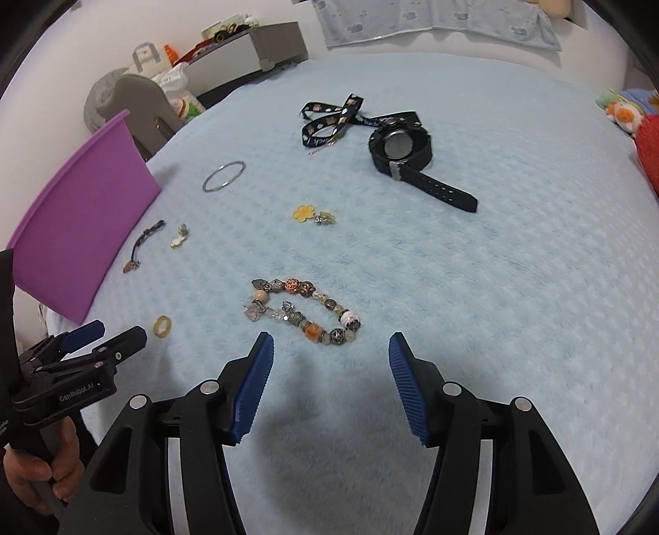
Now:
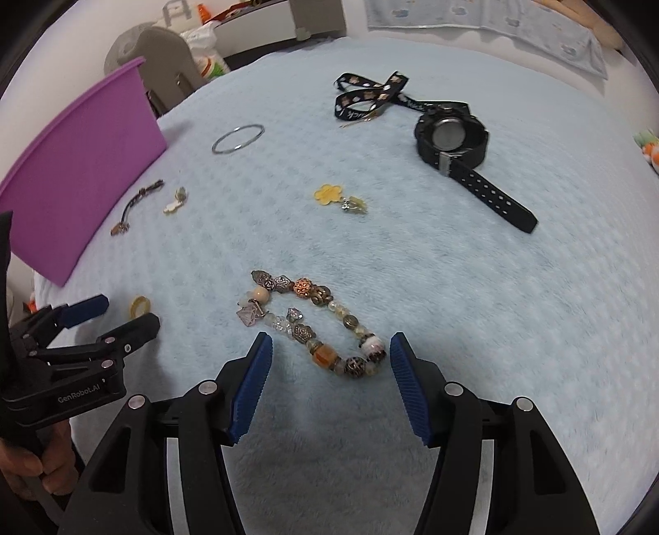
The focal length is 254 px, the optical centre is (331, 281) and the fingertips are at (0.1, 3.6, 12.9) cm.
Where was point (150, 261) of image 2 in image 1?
[165, 287]
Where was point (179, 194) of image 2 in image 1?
[182, 230]
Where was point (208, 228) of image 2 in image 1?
[212, 254]
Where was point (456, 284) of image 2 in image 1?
[410, 263]
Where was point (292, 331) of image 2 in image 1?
[287, 317]
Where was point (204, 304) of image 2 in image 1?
[217, 311]
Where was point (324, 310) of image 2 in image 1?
[310, 299]
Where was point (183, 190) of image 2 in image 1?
[184, 226]
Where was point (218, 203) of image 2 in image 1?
[217, 233]
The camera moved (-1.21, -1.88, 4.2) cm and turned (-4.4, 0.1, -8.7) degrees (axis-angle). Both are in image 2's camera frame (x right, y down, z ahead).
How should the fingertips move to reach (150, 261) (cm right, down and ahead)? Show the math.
Same point in image 1: (165, 287)
Lens distortion: too large to triangulate
Depth: about 18.0 cm
Right of the camera: about -15.8 cm
Down from the camera: about -1.8 cm
Offset = (right, down, depth) - fingertips = (-15.8, -1.8, 18.0) - (0.1, 3.6, 12.9) = (-15.9, -5.4, 5.1) cm
Between the fingers? no
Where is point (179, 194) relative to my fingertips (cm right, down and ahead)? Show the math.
Same point in image 1: (182, 230)
Lens distortion: too large to triangulate
Depth: about 21.2 cm
Right of the camera: about -15.3 cm
Down from the camera: about -8.7 cm
Offset = (right, down, depth) - fingertips = (-15.3, -8.7, 21.2) - (0.1, 3.6, 12.9) = (-15.4, -12.3, 8.3) cm
Between the fingers? no
